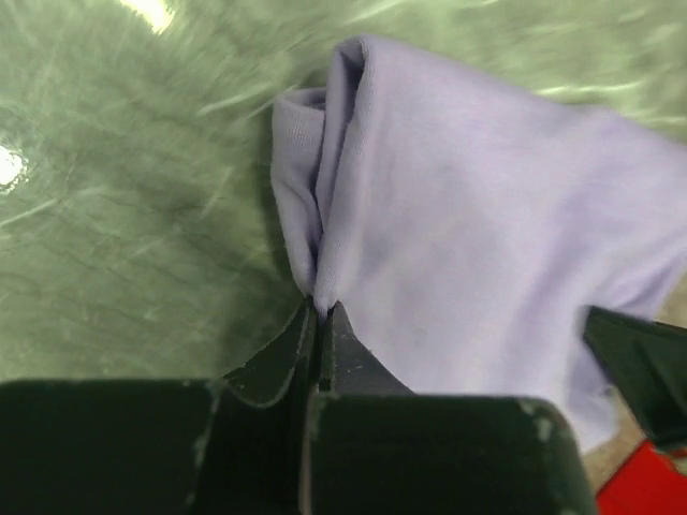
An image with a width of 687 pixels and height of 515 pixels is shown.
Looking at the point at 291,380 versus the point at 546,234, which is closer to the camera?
the point at 291,380

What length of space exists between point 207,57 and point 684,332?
27.8 cm

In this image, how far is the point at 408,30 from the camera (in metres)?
0.15

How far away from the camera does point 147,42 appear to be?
116 mm

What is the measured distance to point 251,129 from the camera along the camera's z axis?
13.8 centimetres

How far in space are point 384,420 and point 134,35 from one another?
125 mm

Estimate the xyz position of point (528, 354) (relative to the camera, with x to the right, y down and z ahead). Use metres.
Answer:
(0.106, 0.054, 0.237)

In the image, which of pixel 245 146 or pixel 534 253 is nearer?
pixel 245 146

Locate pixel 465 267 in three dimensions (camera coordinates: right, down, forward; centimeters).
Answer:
(5.7, 0.3, 19.3)

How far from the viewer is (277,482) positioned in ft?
0.20

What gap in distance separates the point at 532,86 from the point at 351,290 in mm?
126

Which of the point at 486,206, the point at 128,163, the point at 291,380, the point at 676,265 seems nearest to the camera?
the point at 291,380

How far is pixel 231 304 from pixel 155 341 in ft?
0.10

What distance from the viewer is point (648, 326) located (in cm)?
23.8

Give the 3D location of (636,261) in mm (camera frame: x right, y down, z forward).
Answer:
(177, 1, 250)

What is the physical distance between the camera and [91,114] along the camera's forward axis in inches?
4.57

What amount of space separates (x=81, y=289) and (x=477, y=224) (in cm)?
15.5

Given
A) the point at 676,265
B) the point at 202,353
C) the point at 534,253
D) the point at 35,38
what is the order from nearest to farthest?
the point at 35,38 → the point at 202,353 → the point at 534,253 → the point at 676,265

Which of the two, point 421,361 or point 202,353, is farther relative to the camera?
point 421,361

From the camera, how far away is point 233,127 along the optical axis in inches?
5.33

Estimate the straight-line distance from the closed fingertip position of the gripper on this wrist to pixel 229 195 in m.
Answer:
0.05

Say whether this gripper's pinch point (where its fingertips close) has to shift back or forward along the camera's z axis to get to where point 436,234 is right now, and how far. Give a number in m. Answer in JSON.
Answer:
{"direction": "forward", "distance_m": 0.029}

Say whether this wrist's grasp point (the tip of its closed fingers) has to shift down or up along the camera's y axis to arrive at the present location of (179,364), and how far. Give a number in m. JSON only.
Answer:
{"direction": "down", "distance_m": 0.022}

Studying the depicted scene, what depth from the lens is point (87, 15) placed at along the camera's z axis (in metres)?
0.11

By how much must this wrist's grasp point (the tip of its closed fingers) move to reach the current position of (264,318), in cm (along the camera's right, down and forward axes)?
(-2.6, 0.6, 2.2)

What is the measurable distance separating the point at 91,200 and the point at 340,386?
9.8cm

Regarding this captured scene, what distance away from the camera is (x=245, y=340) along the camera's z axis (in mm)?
171
